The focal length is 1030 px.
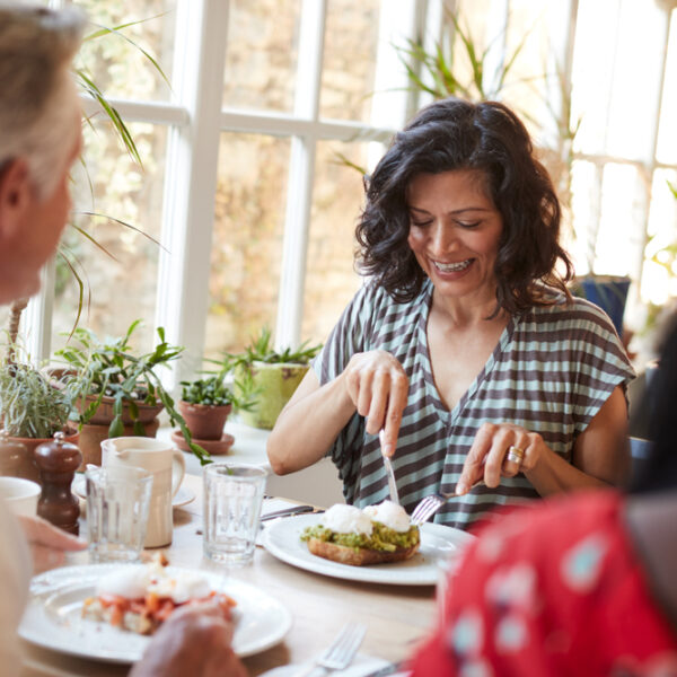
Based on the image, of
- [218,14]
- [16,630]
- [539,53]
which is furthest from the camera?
[539,53]

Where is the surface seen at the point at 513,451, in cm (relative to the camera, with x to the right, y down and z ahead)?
(30, 19, 175)

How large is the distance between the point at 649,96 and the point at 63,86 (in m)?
5.00

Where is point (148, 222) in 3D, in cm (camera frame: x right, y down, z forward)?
(-54, -33, 291)

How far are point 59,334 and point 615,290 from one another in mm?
2529

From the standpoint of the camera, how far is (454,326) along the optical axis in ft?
6.99

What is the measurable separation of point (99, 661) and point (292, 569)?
391 mm

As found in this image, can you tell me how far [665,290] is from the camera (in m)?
5.70

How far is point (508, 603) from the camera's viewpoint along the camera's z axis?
559 millimetres

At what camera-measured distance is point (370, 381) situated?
5.99ft

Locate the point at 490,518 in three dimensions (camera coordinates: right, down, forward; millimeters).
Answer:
(284, 337, 1932)

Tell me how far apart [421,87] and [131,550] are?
96.6 inches

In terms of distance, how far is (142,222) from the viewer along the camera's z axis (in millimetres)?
2895

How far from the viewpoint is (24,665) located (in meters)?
1.13

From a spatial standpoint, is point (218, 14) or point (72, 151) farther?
point (218, 14)

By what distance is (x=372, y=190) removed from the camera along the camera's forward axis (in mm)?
2064

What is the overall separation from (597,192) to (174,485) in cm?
393

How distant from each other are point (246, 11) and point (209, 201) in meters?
0.60

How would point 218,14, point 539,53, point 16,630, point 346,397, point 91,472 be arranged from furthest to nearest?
point 539,53 > point 218,14 > point 346,397 > point 91,472 > point 16,630

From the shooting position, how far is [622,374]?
1977mm

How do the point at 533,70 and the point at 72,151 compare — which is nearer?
the point at 72,151

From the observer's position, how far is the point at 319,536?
1.50 m

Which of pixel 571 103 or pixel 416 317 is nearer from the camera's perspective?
pixel 416 317
